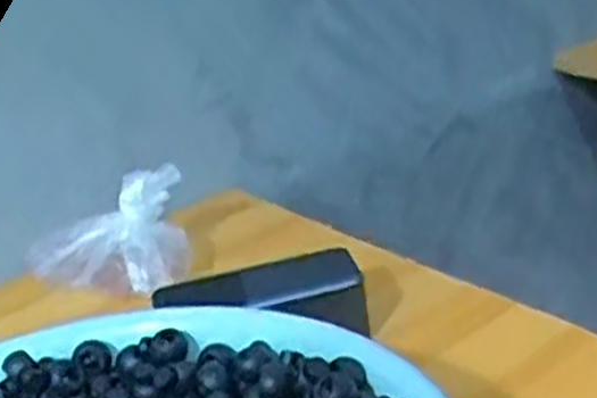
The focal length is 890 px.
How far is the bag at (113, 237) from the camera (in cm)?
62.4
